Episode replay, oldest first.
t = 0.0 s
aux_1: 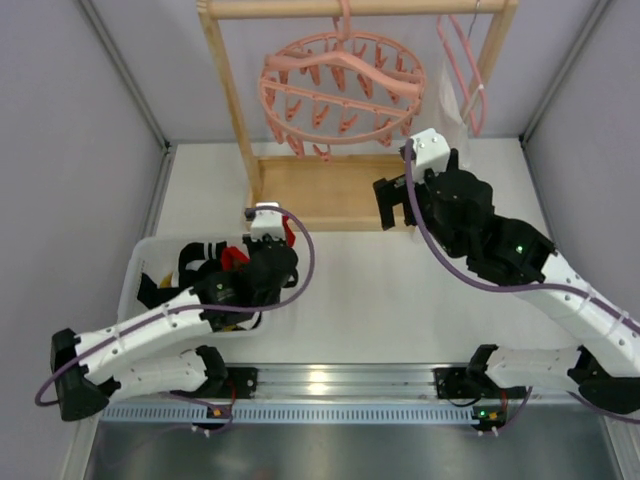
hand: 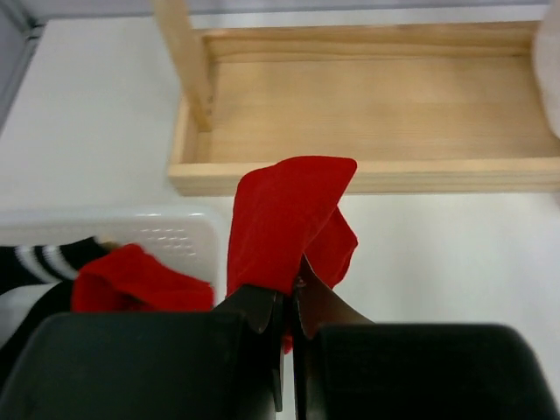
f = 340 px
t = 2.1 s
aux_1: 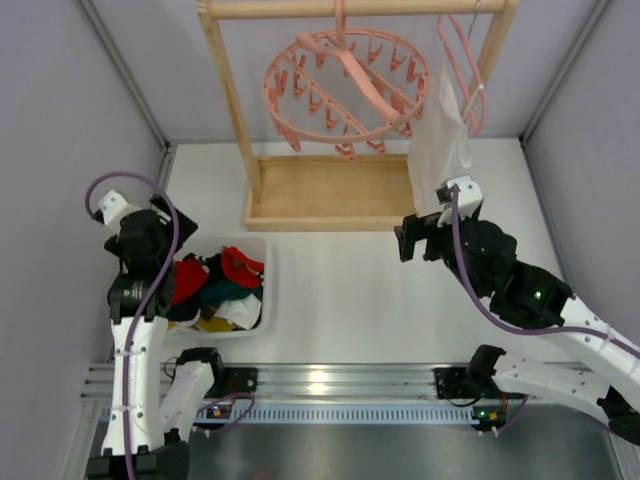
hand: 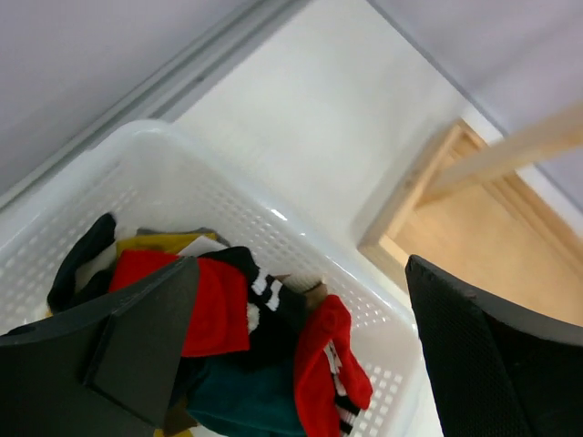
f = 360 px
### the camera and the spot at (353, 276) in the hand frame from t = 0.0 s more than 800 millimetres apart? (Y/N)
N

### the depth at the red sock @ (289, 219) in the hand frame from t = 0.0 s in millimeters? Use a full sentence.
The red sock @ (289, 219) in the hand frame from t = 0.0 s has a depth from the camera of 128 millimetres.

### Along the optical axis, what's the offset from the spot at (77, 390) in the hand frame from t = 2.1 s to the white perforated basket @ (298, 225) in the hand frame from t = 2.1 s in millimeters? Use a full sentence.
From the camera, the white perforated basket @ (298, 225) in the hand frame from t = 2.1 s is more distant than the spot at (77, 390) in the hand frame from t = 2.1 s by 249 millimetres.

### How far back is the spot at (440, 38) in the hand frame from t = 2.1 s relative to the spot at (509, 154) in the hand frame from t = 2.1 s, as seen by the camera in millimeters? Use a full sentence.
Behind the spot at (509, 154) in the hand frame from t = 2.1 s, at a greater camera distance, sits the spot at (440, 38) in the hand frame from t = 2.1 s, by 230 millimetres.

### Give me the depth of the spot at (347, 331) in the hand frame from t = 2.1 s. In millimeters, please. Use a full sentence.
Relative to the camera, the spot at (347, 331) in the hand frame from t = 2.1 s sits at a depth of 313 millimetres.

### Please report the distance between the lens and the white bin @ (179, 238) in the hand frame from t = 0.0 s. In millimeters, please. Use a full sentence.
Looking through the camera, the white bin @ (179, 238) in the hand frame from t = 0.0 s is about 321 millimetres away.

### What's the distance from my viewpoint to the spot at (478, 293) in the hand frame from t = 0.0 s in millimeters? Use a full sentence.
The spot at (478, 293) in the hand frame from t = 0.0 s appears at a camera distance of 361 millimetres.

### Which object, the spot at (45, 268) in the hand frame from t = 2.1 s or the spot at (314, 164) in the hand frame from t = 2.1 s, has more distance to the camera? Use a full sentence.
Given the spot at (45, 268) in the hand frame from t = 2.1 s and the spot at (314, 164) in the hand frame from t = 2.1 s, the farther one from the lens is the spot at (314, 164) in the hand frame from t = 2.1 s.

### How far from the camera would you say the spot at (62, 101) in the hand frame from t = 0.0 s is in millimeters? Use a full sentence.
Measured from the camera, the spot at (62, 101) in the hand frame from t = 0.0 s is 491 millimetres away.

